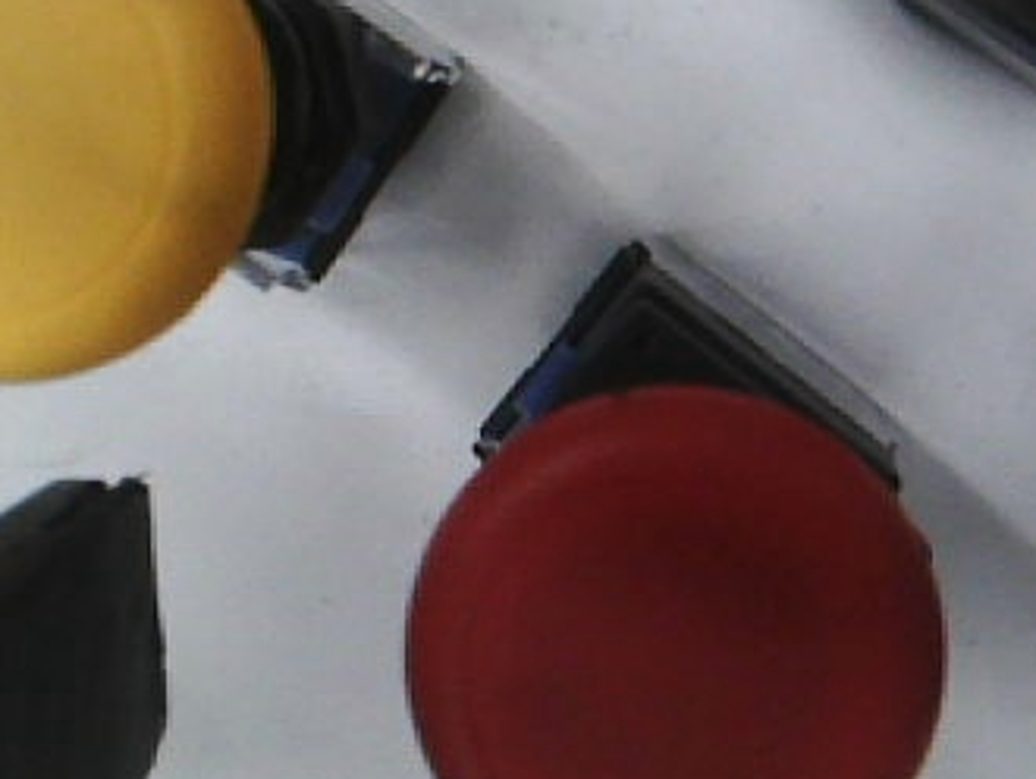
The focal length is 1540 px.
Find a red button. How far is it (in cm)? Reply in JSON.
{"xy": [673, 639], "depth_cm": 10.7}
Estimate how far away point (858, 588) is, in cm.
10.6
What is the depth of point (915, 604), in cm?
10.7
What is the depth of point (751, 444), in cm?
10.6
